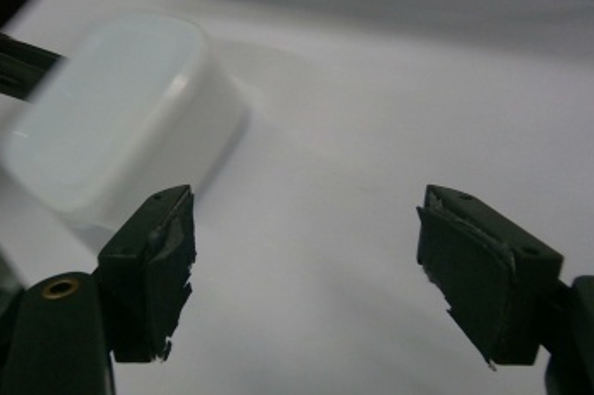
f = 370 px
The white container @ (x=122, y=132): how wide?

12.3 cm

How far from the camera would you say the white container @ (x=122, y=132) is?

19.3 cm

